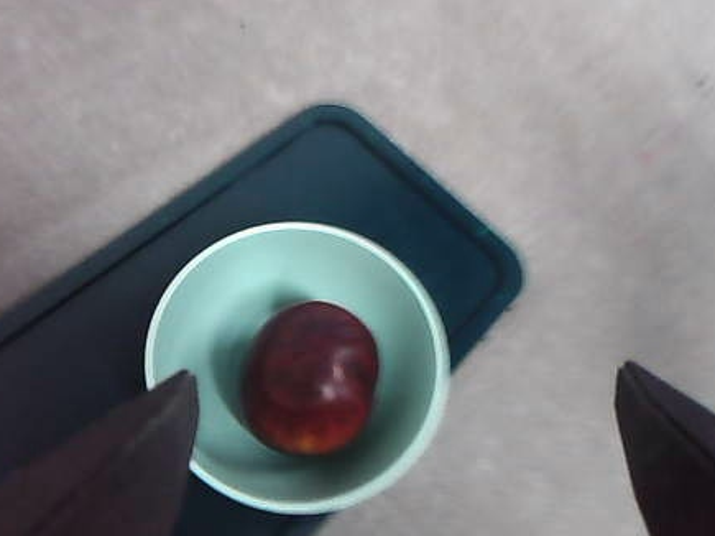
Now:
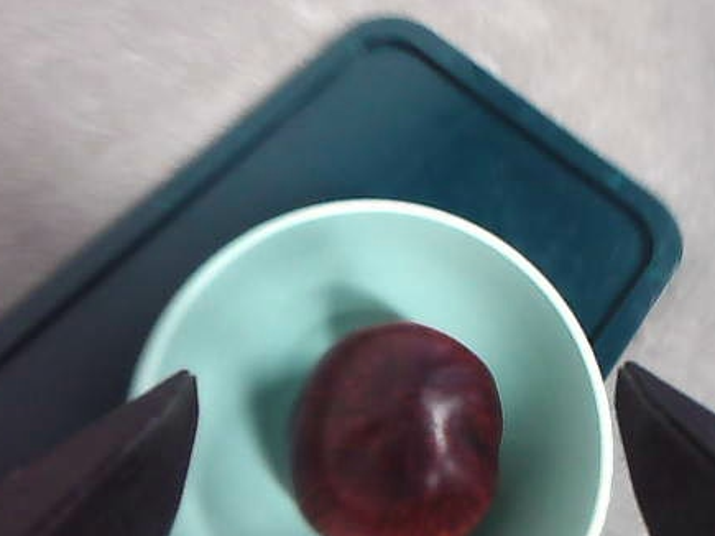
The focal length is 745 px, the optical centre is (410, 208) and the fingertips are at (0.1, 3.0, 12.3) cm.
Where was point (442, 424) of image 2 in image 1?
[338, 360]
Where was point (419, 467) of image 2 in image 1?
[322, 384]
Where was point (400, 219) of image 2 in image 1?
[324, 236]
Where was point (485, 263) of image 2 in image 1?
[377, 268]
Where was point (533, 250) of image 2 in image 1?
[418, 271]
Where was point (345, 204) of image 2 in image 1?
[290, 224]
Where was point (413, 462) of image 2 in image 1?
[318, 381]
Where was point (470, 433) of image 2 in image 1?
[356, 367]
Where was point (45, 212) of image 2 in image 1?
[79, 219]
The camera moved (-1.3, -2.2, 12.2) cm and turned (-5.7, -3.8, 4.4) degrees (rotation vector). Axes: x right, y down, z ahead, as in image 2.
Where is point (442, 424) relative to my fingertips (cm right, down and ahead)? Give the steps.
In image 1: (338, 360)
Lens distortion: small
Corrected for the turn = (338, 360) rotated by (5.7, 3.8, -4.4) degrees = (397, 287)
Parallax in y = 287 - 424 = -137 px
Pixels from centre = 287 - 208 = 79 px
Depth = (focal length * move down - pixels from centre * move ahead) / parallax = (745 * (-2.2) - 79 * 12.2) / (-137) = (-1639 - 963.8) / (-137) = -2602.8 / (-137) = 19.0 cm
Right of the camera = (x - centre x) * depth / focal length = (442 - 410) * 19.0 / 745 = 0.8 cm
Down from the camera = (y - centre y) * depth / focal length = (424 - 208) * 19.0 / 745 = 5.5 cm
From the fingertips = (right, down, depth) - fingertips = (0.8, 5.5, 19.0) - (0.1, 3.0, 12.3) = (0.7, 2.5, 6.7) cm
Between the fingers? no
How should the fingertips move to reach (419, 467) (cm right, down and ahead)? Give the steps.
In image 1: (322, 384)
Lens distortion: small
Corrected for the turn = (322, 384) rotated by (5.7, 3.8, -4.4) degrees = (384, 311)
Parallax in y = 311 - 467 = -156 px
Pixels from centre = 311 - 208 = 103 px
Depth = (focal length * move down - pixels from centre * move ahead) / parallax = (745 * (-2.2) - 103 * 12.2) / (-156) = (-1639 - 1256.6) / (-156) = -2895.6 / (-156) = 18.6 cm
Right of the camera = (x - centre x) * depth / focal length = (419 - 410) * 18.6 / 745 = 0.2 cm
Down from the camera = (y - centre y) * depth / focal length = (467 - 208) * 18.6 / 745 = 6.5 cm
From the fingertips = (right, down, depth) - fingertips = (0.2, 6.5, 18.6) - (0.1, 3.0, 12.3) = (0.1, 3.5, 6.3) cm
Between the fingers? no
